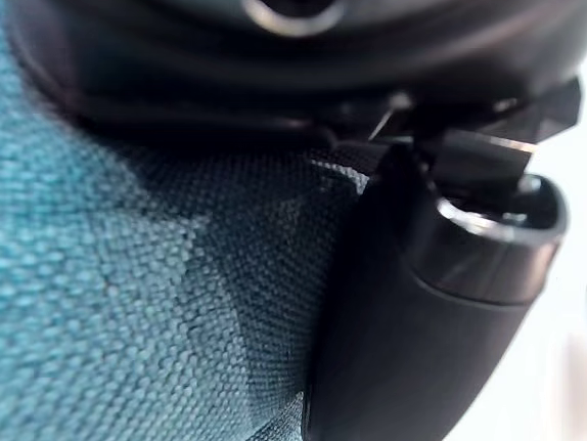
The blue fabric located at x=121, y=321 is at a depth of 50 mm.
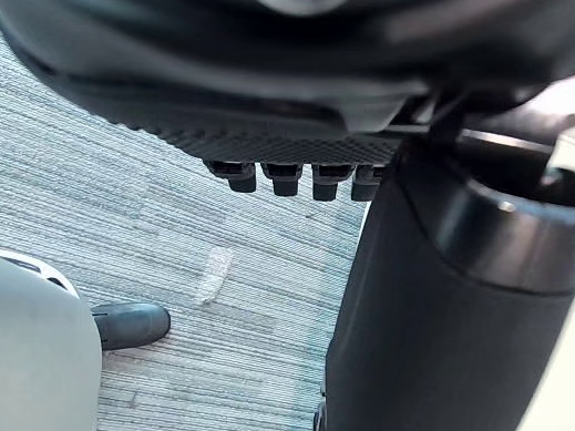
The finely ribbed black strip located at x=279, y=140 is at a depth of 69 mm.
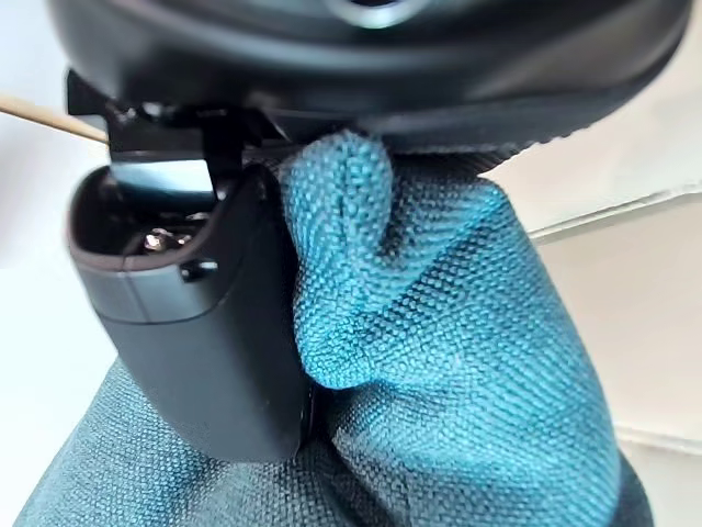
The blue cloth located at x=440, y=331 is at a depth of 59 mm.
